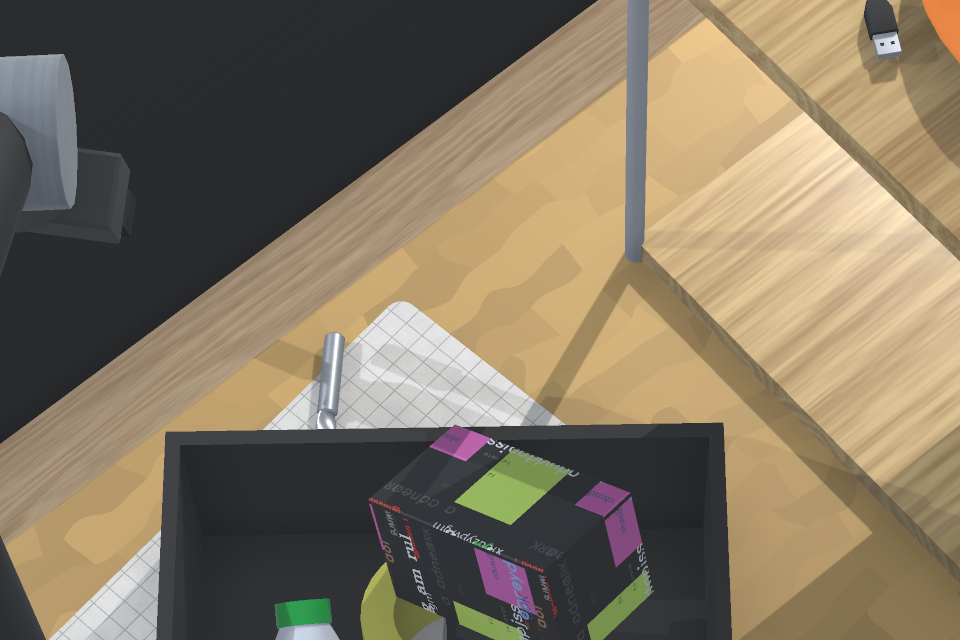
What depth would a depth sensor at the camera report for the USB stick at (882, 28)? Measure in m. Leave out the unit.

1.73

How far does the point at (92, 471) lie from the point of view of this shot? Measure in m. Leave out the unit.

2.68

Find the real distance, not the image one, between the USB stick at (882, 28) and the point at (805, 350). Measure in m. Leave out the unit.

0.32

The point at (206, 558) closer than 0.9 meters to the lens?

no

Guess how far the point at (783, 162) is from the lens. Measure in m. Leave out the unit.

2.07

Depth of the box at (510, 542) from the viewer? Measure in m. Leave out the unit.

1.77

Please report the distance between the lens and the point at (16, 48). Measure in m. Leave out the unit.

2.32

